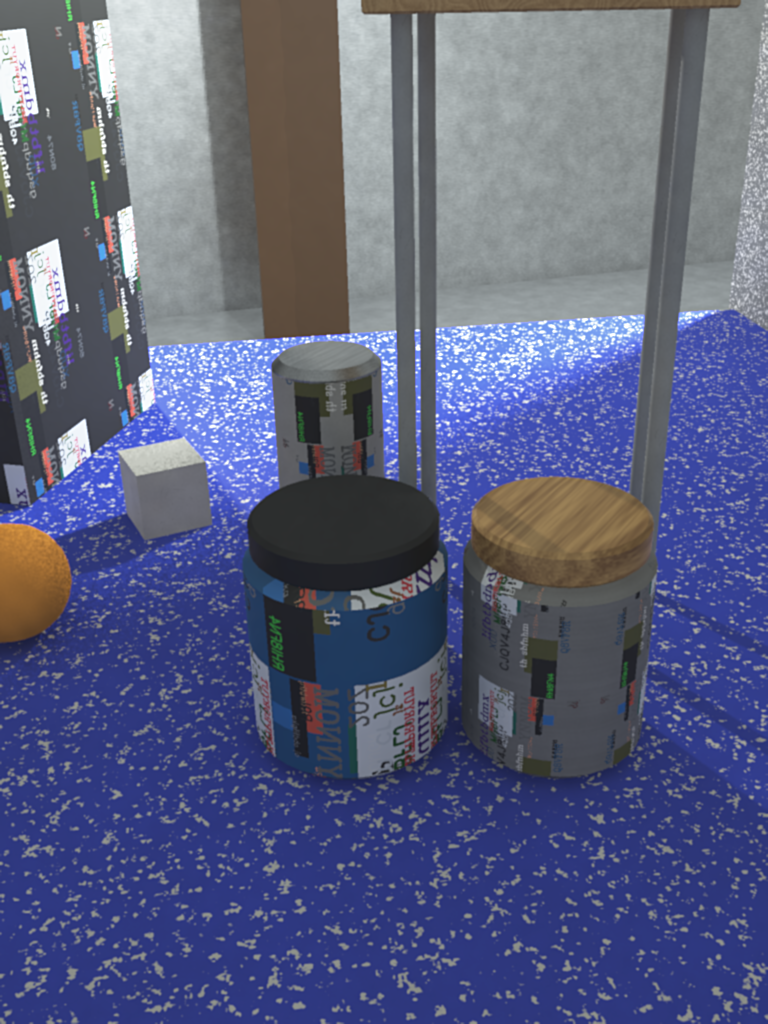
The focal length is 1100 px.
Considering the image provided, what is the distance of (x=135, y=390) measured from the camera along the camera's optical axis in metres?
0.816

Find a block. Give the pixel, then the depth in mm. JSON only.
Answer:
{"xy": [165, 488], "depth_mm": 638}

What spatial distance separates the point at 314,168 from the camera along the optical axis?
10.312 ft

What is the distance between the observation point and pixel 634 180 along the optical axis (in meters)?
3.934

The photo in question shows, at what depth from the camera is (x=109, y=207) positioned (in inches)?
29.65

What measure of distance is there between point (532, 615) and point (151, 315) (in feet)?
11.217

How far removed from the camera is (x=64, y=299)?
0.707 metres

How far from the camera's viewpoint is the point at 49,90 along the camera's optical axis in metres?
0.668

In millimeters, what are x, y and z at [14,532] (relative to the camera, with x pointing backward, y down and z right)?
(-536, 10, -180)

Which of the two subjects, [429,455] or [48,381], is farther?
[48,381]

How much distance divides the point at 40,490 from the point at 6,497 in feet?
0.069

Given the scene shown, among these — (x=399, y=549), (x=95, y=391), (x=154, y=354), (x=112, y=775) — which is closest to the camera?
(x=399, y=549)

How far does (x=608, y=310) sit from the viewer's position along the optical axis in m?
3.625

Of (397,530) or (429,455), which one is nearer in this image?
(397,530)

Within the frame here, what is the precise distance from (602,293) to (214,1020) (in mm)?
3673

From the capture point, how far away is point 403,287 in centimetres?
45.4

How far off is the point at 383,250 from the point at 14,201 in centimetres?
322.9

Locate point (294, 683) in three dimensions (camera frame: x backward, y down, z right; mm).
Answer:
(-429, 67, -35)
